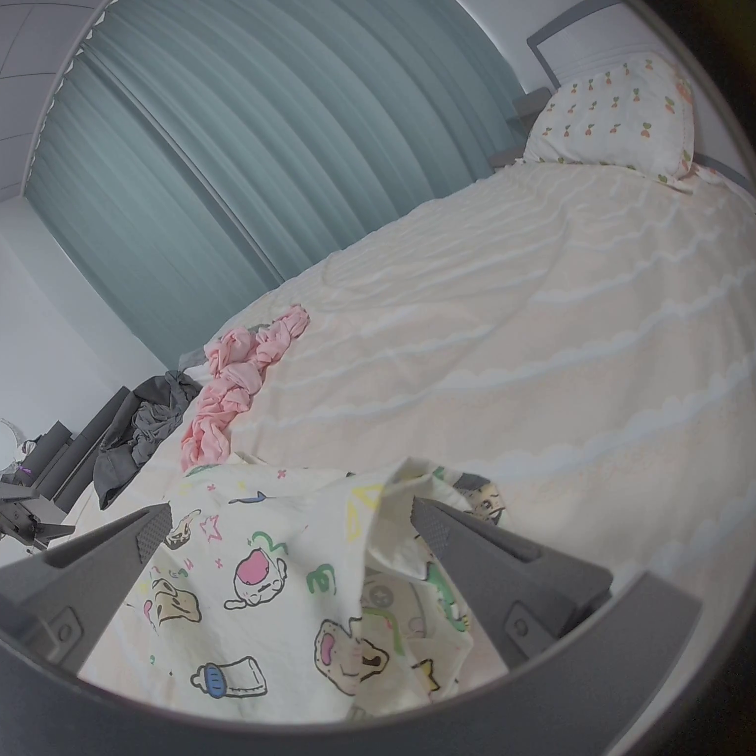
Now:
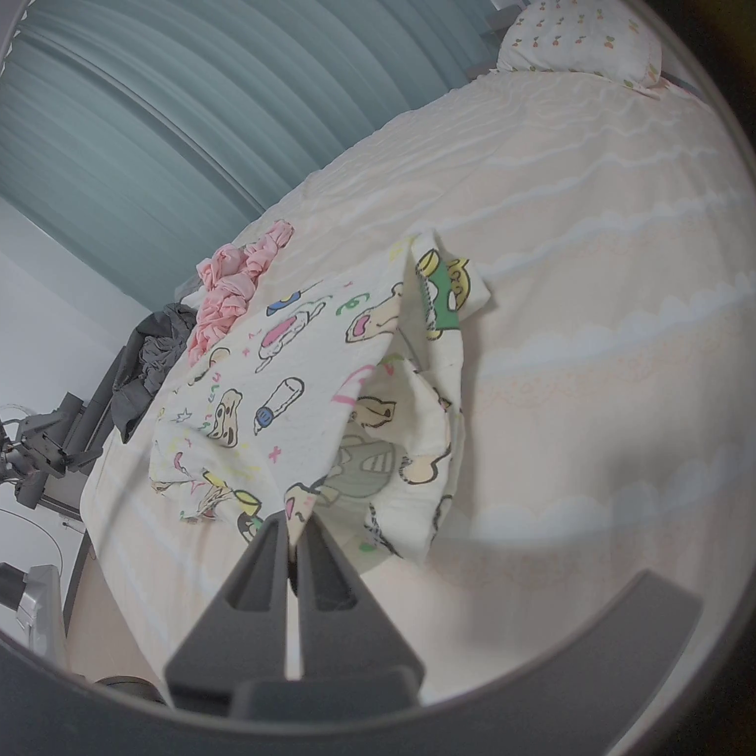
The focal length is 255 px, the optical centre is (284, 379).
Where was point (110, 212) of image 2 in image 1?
[134, 254]
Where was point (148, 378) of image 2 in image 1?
[137, 447]
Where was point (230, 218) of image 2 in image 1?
[248, 282]
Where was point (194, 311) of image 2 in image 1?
[196, 385]
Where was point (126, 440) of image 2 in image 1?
[103, 507]
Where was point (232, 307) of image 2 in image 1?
[234, 403]
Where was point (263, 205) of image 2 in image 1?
[282, 275]
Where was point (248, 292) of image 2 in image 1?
[253, 386]
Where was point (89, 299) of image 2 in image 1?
[97, 332]
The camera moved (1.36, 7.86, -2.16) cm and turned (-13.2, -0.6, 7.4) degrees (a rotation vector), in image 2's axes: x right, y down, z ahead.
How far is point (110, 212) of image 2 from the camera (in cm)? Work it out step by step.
Same point in image 1: (134, 254)
Lens distortion: too large to triangulate
Depth ≈ 144.8 cm
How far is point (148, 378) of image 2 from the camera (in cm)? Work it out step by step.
Same point in image 1: (137, 447)
Lens distortion: too large to triangulate
Depth ≈ 58.9 cm
